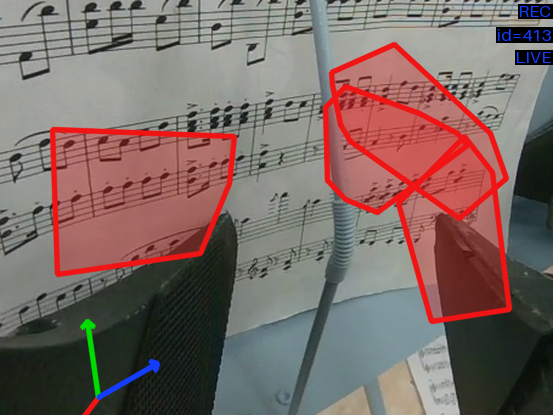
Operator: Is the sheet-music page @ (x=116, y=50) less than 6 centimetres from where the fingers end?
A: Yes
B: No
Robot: B
